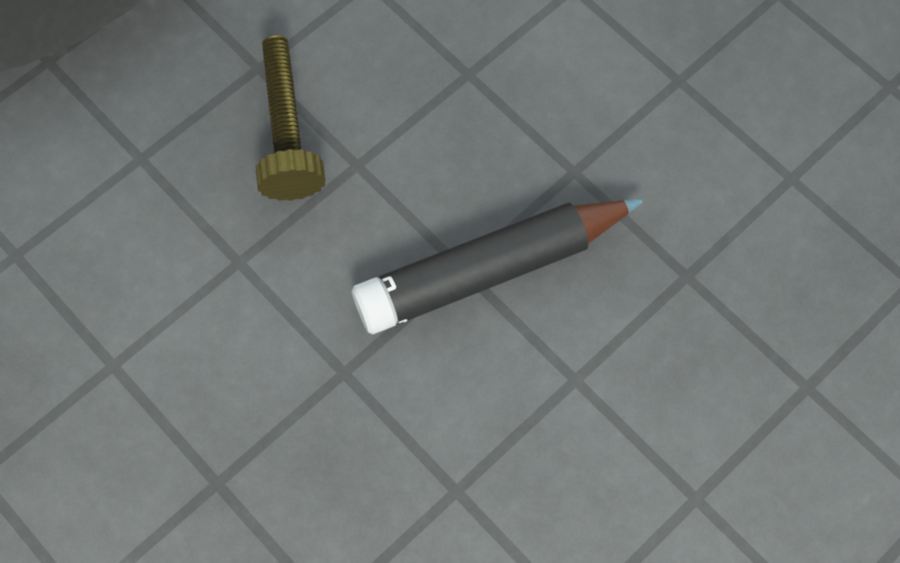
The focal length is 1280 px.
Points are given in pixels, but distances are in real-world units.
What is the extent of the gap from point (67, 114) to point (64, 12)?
0.030m

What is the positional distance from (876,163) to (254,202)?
181mm

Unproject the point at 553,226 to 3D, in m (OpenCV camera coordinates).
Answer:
(0.028, -0.015, 0.351)

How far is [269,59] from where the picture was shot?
14.63 inches

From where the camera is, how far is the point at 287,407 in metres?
0.346

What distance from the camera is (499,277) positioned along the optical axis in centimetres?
35.0

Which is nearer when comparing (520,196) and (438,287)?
(438,287)

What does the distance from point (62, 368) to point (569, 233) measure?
143 millimetres

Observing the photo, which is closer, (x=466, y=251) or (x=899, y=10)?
(x=466, y=251)

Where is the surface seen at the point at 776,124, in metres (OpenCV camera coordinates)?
(0.097, -0.046, 0.379)

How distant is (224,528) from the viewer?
13.14 inches

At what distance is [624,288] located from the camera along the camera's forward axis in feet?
1.179

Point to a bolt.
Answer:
(288, 160)

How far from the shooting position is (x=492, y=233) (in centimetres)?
35.3

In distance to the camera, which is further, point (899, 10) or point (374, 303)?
point (899, 10)

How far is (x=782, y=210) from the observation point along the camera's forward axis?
369mm

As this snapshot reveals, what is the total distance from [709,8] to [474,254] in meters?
0.116

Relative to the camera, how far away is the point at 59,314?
355 millimetres
